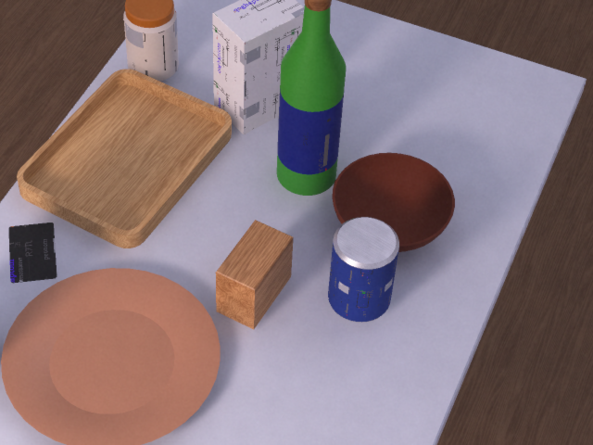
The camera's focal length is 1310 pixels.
The distance from the camera to the block at (254, 273) is 146 cm.
Looking through the camera, the surface at (142, 300) is about 152 cm away.
Along the camera's viewing axis, the surface at (332, 299) is 152 cm out.
